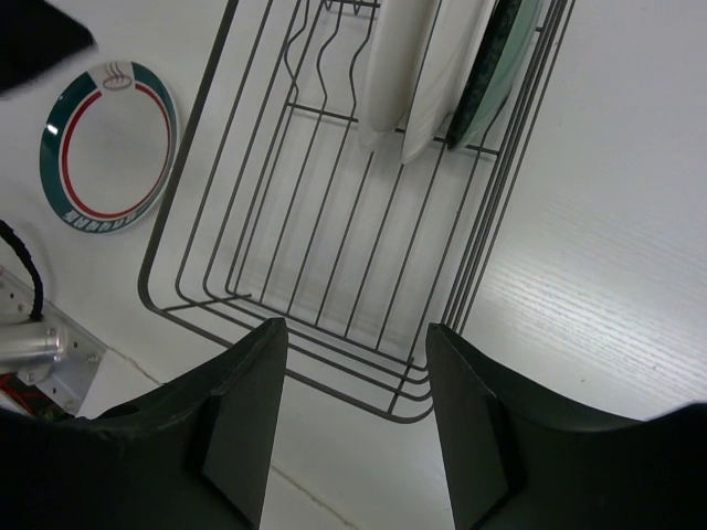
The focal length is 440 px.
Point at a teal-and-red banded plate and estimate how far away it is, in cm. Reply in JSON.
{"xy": [112, 129], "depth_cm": 50.3}
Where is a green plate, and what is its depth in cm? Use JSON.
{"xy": [514, 21], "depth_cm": 24.4}
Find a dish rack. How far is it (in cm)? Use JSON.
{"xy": [295, 225], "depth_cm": 42.5}
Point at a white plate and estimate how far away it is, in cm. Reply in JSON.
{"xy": [462, 19], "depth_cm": 22.8}
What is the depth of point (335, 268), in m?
0.41
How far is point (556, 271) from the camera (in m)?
0.36
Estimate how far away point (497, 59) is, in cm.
25.4
